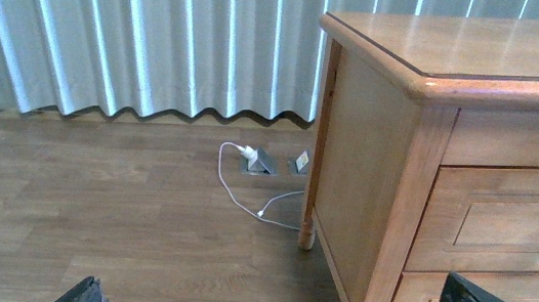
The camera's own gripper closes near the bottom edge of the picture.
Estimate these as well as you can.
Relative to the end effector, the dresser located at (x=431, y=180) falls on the right.
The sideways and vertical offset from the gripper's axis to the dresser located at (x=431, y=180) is 20.8 centimeters right and 11.8 centimeters down.
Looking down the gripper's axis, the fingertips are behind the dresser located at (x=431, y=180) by 31.4 centimeters.
